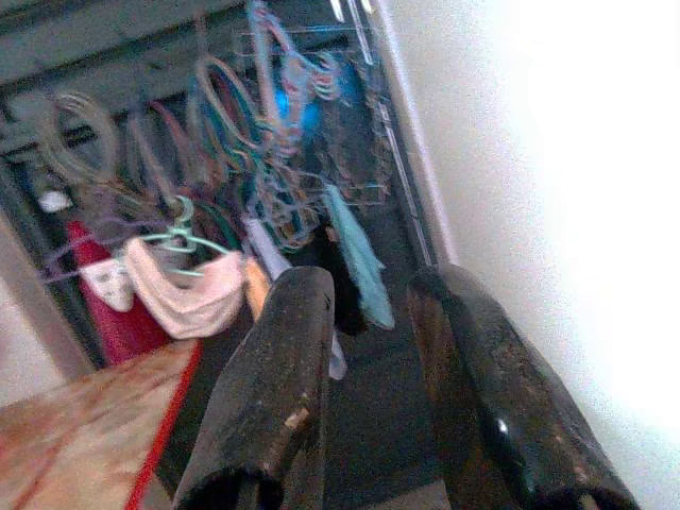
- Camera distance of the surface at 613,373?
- ~462 millimeters
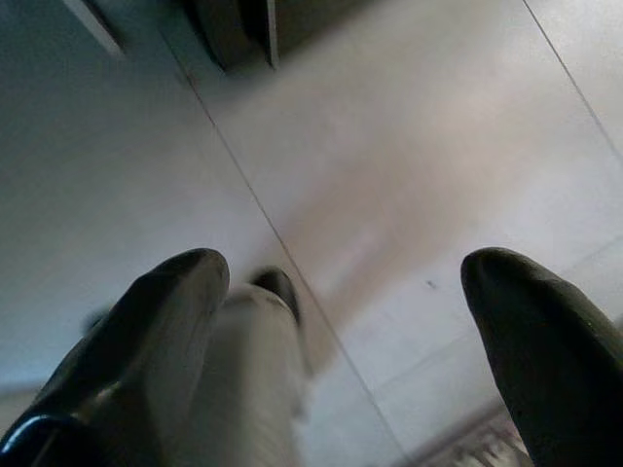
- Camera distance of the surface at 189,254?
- ~92 millimeters
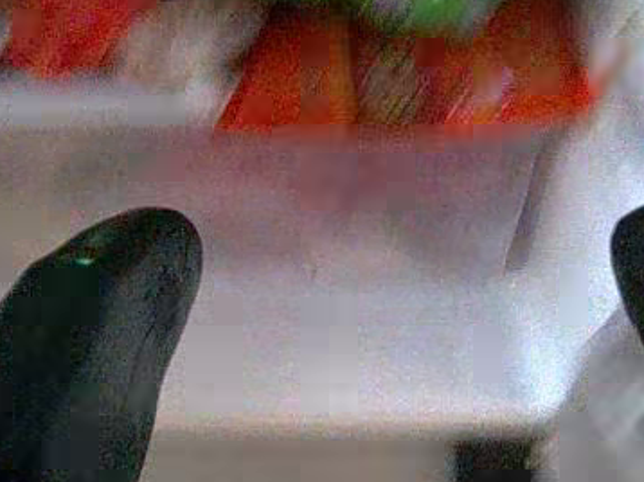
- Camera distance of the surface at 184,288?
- ~101 millimeters
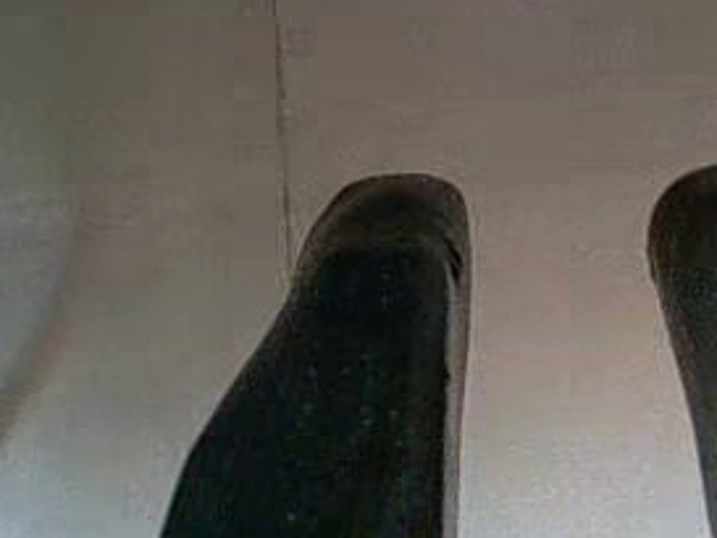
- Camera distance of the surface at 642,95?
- ~692 millimeters
